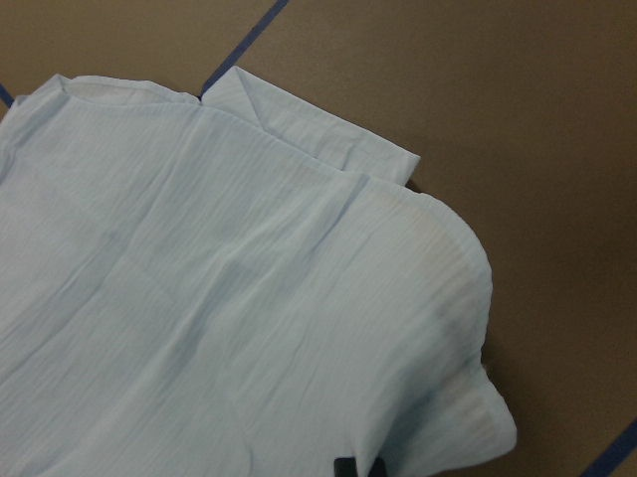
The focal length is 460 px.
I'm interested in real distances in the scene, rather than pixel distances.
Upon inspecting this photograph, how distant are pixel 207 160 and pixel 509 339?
0.251m

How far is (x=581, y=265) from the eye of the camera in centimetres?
28.0

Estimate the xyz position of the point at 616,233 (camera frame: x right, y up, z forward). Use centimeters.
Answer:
(18.0, 0.2, 27.9)

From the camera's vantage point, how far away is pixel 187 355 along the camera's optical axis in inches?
12.53

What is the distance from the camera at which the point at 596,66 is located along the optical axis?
30.4 centimetres

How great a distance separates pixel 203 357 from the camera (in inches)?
12.37

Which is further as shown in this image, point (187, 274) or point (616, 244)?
point (187, 274)

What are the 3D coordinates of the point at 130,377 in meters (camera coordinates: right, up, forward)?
(-0.134, -0.100, 0.327)

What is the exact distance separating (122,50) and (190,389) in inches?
12.46

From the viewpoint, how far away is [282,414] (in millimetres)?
282

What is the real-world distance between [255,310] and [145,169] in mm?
158

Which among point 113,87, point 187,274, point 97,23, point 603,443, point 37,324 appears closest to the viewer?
point 603,443

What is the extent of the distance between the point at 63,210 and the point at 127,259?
90 millimetres

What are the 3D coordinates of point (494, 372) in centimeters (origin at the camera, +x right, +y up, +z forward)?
(10.7, -8.3, 28.2)

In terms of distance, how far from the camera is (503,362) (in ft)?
0.923

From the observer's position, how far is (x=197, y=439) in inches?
11.75

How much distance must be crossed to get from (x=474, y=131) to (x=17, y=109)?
0.425 meters

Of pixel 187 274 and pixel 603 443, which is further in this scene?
pixel 187 274

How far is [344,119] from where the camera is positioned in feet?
1.139

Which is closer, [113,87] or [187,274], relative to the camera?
[187,274]

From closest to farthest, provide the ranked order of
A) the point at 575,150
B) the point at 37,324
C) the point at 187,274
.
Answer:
1. the point at 575,150
2. the point at 187,274
3. the point at 37,324

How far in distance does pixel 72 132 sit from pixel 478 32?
35.4 cm

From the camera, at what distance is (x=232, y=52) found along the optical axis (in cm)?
39.2
